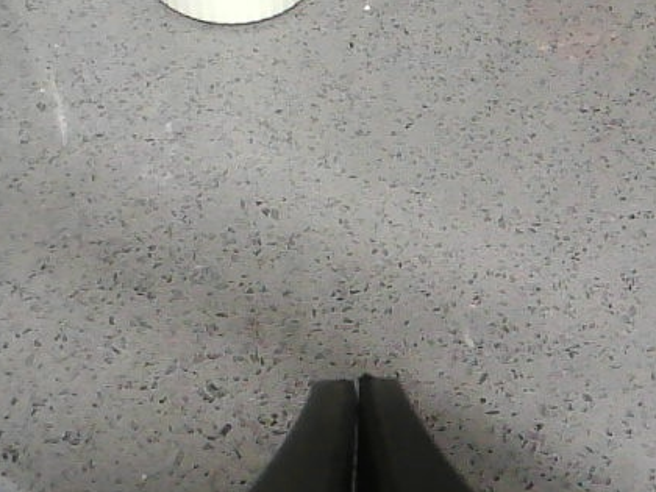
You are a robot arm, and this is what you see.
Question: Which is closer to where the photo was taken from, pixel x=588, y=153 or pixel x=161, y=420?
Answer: Of pixel x=588, y=153 and pixel x=161, y=420, nearest the camera position is pixel x=161, y=420.

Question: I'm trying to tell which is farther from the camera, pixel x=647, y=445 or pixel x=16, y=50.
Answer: Of pixel x=647, y=445 and pixel x=16, y=50, the one with the larger depth is pixel x=16, y=50.

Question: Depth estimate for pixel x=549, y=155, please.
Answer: In this image, the depth of pixel x=549, y=155 is roughly 28.4 cm.

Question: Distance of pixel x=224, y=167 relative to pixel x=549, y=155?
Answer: The straight-line distance between pixel x=549, y=155 and pixel x=224, y=167 is 12.0 cm.

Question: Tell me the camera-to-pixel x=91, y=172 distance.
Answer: In this image, the depth of pixel x=91, y=172 is roughly 27.1 cm.

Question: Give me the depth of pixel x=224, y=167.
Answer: The distance from the camera to pixel x=224, y=167 is 27.5 cm.

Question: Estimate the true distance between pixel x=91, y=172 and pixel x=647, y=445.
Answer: Pixel x=647, y=445 lies at a distance from pixel x=91, y=172 of about 20.1 cm.

